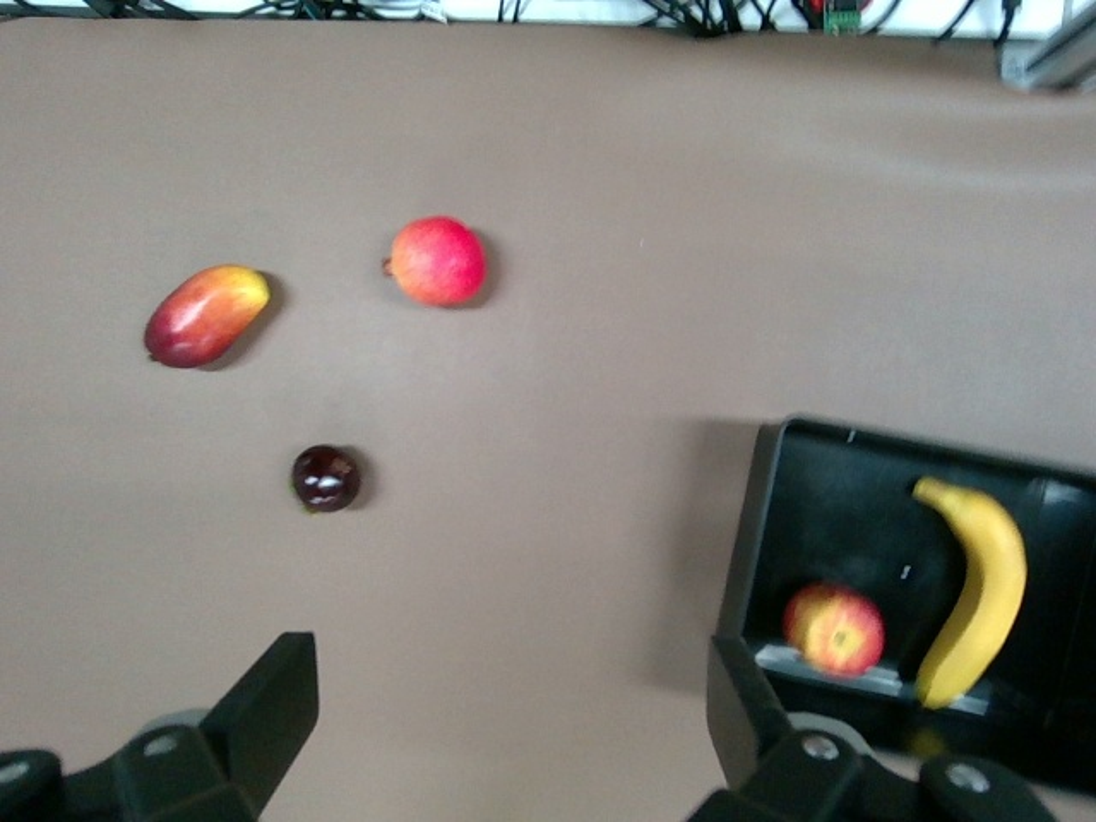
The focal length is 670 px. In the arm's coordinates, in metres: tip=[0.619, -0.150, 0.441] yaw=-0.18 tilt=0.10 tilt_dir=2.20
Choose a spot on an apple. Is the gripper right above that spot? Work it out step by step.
Apple: at (831, 624)
Spot straight below the gripper: (579, 477)
Offset right in the image ≈ 0.202 m
Offset up in the image ≈ -0.114 m
Image right, in the arm's axes = (cos(yaw), sin(yaw)) = (cos(-0.18), sin(-0.18)) = (0.984, -0.179)
Image up, in the arm's axes = (-sin(yaw), cos(yaw)) = (0.179, 0.984)
Move = offset right × image right + offset up × image up = 0.202 × (0.984, -0.179) + (-0.114) × (0.179, 0.984) = (0.178, -0.148) m
Goal = tip + move = (0.619, -0.150) + (0.178, -0.148) = (0.797, -0.298) m
Length of the move = √(0.178² + (-0.148)²) = 0.231 m
Lined up (within 0.02 m)? 0.231 ≥ 0.02, so no
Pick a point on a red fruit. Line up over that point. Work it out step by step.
Red fruit: at (439, 264)
Spot straight below the gripper: (579, 477)
Offset right in the image ≈ -0.106 m
Offset up in the image ≈ 0.182 m
Image right, in the arm's axes = (cos(yaw), sin(yaw)) = (cos(-0.18), sin(-0.18)) = (0.984, -0.179)
Image up, in the arm's axes = (-sin(yaw), cos(yaw)) = (0.179, 0.984)
Move = offset right × image right + offset up × image up = -0.106 × (0.984, -0.179) + 0.182 × (0.179, 0.984) = (-0.072, 0.198) m
Goal = tip + move = (0.619, -0.150) + (-0.072, 0.198) = (0.547, 0.048) m
Length of the move = √((-0.072)² + 0.198²) = 0.211 m
Lined up already (within 0.02 m)? 0.211 ≥ 0.02, so no
